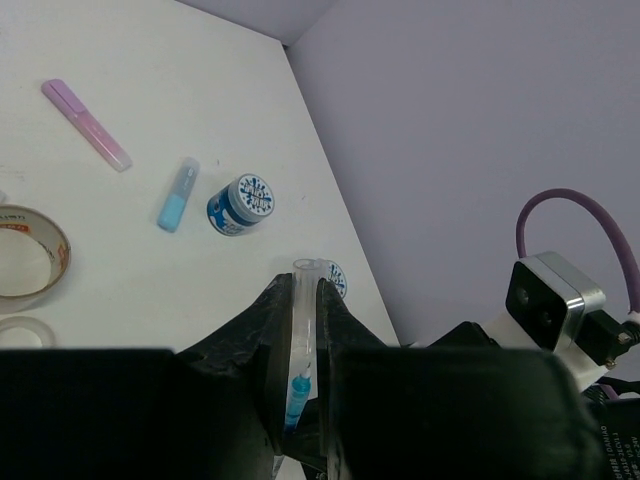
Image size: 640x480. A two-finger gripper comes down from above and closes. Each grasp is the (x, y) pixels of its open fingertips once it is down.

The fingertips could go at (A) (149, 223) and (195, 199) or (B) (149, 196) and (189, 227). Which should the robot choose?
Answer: B

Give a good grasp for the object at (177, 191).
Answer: [[160, 188], [192, 205]]

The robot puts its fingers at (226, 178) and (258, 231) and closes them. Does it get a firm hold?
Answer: Yes

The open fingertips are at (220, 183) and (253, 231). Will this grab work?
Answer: Yes

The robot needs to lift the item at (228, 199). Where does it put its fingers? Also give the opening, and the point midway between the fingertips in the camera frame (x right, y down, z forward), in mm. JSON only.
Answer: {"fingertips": [[224, 178], [259, 229]], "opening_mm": 83, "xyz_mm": [-106, -53, 535]}

